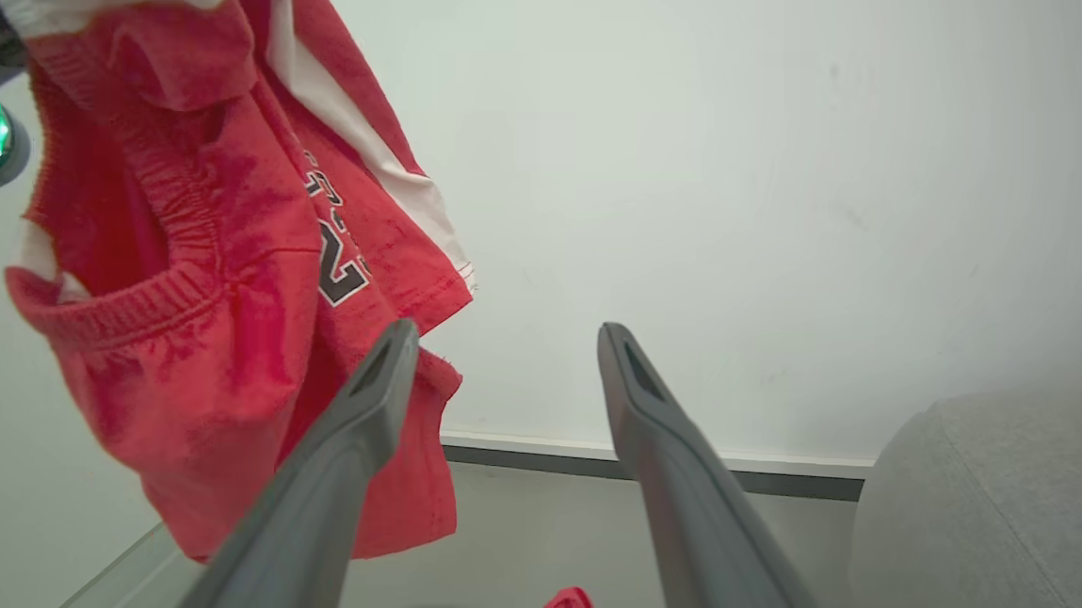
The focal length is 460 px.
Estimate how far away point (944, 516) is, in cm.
30.1
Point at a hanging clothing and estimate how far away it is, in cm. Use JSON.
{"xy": [194, 261], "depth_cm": 14.1}
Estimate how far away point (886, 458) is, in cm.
40.3
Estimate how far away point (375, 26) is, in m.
0.632
